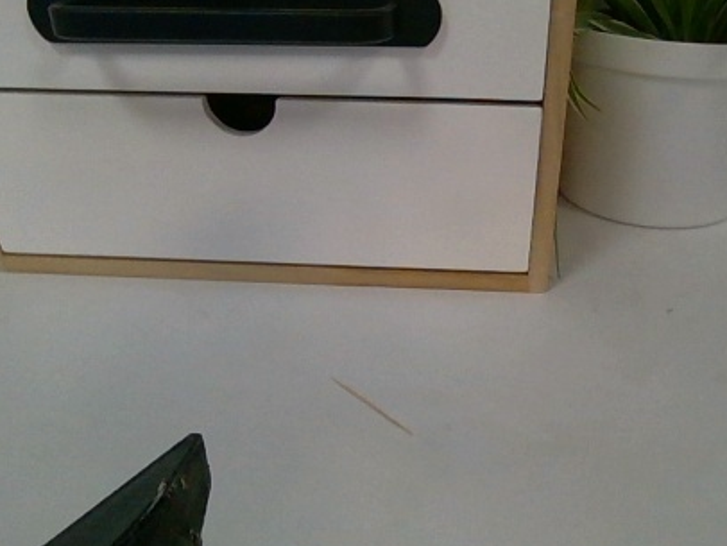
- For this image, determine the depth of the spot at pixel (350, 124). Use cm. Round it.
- Looks like 39 cm.
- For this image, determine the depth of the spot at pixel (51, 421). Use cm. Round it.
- Looks like 36 cm.
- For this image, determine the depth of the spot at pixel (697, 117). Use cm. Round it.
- Looks like 44 cm.
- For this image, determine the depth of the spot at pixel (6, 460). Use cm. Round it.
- Looks like 33 cm.
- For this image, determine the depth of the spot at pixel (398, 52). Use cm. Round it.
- Looks like 36 cm.
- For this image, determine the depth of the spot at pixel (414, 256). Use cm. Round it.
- Looks like 43 cm.
